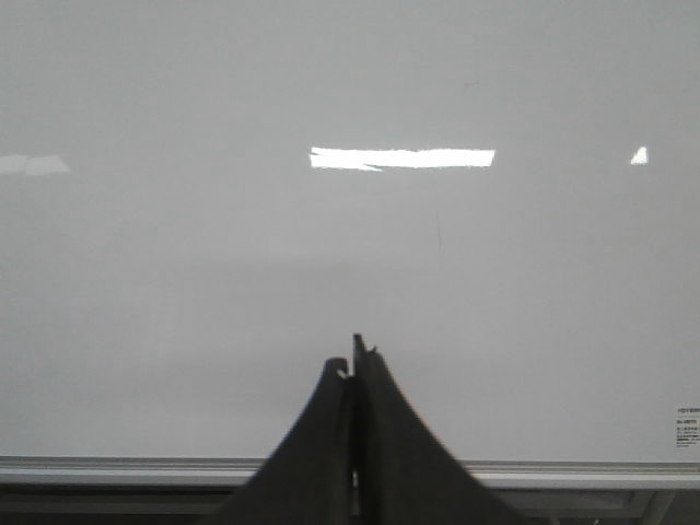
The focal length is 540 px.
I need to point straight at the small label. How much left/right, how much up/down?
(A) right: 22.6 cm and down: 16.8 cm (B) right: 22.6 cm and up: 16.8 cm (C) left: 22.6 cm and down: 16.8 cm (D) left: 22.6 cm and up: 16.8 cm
(A) right: 22.6 cm and down: 16.8 cm
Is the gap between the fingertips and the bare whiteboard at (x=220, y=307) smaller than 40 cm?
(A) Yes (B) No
(A) Yes
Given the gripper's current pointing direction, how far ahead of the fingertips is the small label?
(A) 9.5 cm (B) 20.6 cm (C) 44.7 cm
(B) 20.6 cm
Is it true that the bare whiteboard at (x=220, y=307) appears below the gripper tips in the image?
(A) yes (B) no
(B) no
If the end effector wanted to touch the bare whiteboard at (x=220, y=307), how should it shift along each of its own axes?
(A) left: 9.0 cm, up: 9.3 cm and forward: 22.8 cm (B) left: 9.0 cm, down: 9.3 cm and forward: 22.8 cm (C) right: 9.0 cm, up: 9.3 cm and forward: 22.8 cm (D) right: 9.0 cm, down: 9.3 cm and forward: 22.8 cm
(B) left: 9.0 cm, down: 9.3 cm and forward: 22.8 cm
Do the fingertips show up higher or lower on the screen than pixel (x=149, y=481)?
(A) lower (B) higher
(B) higher
